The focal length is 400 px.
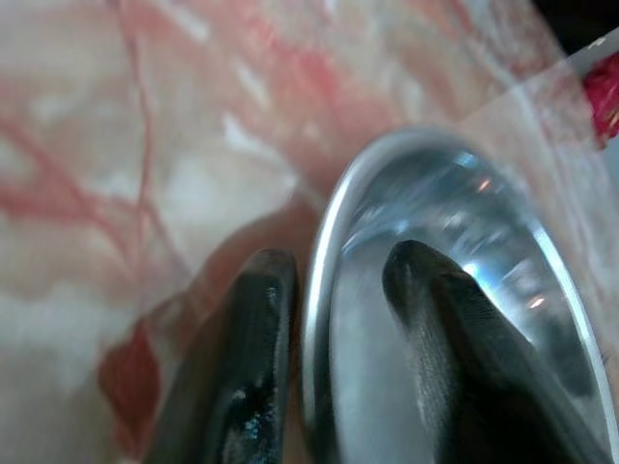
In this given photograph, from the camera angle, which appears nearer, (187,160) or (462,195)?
(187,160)

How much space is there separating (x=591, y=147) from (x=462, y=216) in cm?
54.0

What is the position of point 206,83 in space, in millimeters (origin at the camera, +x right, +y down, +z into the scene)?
(-39, -55, 143)

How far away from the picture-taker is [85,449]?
85 millimetres

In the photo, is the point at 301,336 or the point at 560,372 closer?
the point at 301,336

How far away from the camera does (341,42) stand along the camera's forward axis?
21.3 centimetres

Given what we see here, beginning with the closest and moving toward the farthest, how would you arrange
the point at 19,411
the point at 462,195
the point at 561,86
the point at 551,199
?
1. the point at 19,411
2. the point at 462,195
3. the point at 551,199
4. the point at 561,86

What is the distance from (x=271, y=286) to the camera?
79mm

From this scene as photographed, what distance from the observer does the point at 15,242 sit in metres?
0.090

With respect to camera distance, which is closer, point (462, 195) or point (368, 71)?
point (462, 195)

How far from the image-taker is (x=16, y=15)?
108mm

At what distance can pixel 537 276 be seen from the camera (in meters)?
0.192

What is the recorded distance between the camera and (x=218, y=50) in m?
0.152

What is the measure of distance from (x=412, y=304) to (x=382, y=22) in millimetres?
229

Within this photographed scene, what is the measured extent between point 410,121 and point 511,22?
0.387 metres

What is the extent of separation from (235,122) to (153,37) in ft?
0.129

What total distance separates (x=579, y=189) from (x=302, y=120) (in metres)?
0.413

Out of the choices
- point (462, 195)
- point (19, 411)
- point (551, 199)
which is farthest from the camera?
point (551, 199)

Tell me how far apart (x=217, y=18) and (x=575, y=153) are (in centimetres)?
49.8

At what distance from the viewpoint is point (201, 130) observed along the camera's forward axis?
13.4 centimetres

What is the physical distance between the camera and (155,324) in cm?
10.3

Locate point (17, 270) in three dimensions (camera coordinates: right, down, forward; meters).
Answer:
(-0.067, 0.008, 0.088)

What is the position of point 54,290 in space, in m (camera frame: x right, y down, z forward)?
(-0.061, 0.013, 0.091)
